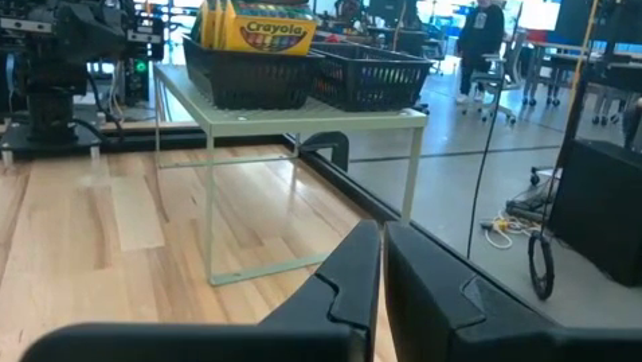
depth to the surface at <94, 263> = 42 cm.
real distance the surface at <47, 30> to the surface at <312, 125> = 34 cm.
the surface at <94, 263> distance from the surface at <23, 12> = 29 cm.
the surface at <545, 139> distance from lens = 463 cm.
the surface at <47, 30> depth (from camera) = 49 cm.
